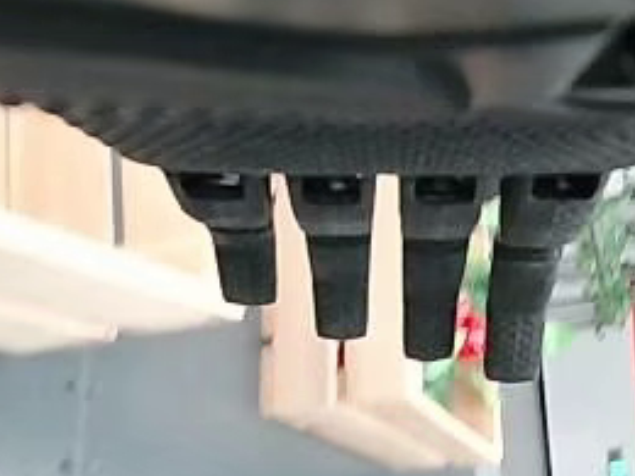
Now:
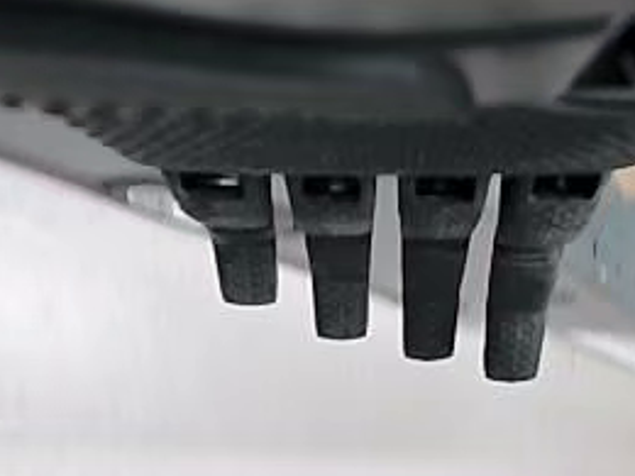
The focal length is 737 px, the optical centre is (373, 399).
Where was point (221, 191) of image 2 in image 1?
on the gripper
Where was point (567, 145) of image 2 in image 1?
on the gripper
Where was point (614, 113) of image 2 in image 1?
on the gripper
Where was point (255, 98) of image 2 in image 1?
on the gripper
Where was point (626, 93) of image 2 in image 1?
on the gripper
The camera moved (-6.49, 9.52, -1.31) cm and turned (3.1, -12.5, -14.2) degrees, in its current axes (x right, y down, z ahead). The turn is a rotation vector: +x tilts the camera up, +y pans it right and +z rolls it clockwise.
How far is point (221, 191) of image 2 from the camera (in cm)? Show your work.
Match in image 1: it moves with the camera, so can't triangulate
Depth by eye ~ 11.3 cm
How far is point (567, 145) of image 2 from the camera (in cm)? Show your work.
Match in image 1: it moves with the camera, so can't triangulate
Depth by eye ~ 7.2 cm
